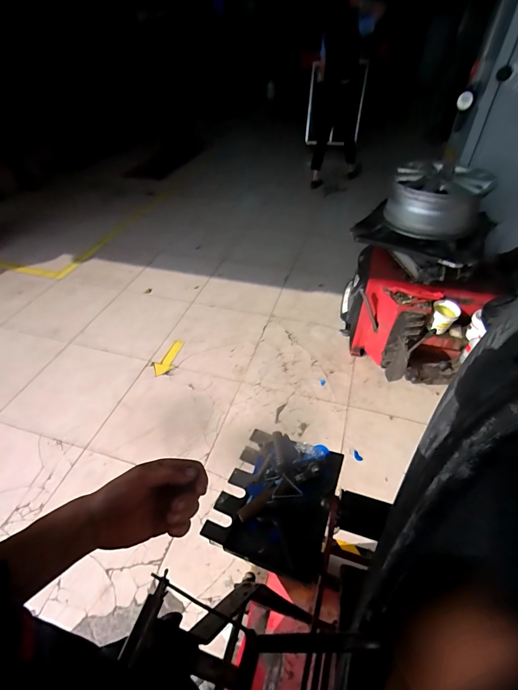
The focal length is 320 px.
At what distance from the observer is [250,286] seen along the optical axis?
2606mm

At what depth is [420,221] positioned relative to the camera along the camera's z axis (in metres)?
1.373

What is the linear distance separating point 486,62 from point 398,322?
1425 millimetres

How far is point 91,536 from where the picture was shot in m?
0.334

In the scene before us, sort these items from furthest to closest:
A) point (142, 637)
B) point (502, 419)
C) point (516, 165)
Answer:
point (516, 165) → point (142, 637) → point (502, 419)

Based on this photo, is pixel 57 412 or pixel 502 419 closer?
pixel 502 419

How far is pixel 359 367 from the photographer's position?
1.895 metres

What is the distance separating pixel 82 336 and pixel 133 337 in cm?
34.8

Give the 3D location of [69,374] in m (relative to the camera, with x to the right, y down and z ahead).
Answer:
(-1.145, 0.177, 1.944)

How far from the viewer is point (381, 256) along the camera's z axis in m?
1.647

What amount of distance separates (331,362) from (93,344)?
5.336 feet

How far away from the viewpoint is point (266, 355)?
202.3 cm

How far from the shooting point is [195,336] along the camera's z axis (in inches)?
85.65

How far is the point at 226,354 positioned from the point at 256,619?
4.357ft

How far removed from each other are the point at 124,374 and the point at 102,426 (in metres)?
0.316

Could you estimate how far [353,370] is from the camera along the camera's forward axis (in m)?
1.882

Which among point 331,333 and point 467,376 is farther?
point 331,333

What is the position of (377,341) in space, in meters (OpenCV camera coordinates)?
(0.668, -0.018, 1.820)

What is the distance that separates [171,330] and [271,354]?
2.431ft

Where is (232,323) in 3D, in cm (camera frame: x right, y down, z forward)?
(-18.6, -14.6, 222.5)

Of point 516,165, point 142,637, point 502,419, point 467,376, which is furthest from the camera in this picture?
point 516,165

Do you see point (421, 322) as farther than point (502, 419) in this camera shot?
Yes

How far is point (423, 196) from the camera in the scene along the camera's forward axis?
131.7cm
